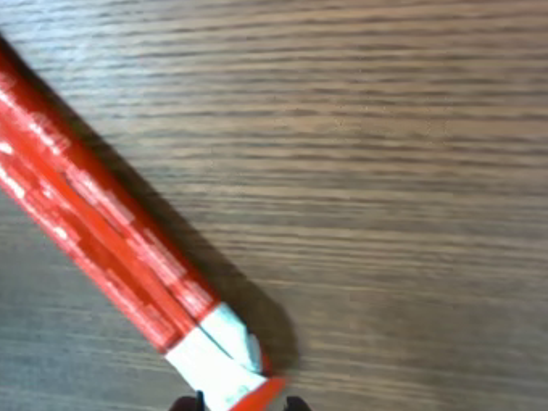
the surface at (376, 166) camera distance:
137 mm
farthest of the surface at (8, 242) and the surface at (387, 5):
The surface at (8, 242)
d(the surface at (439, 120), the surface at (62, 16)):
105 mm
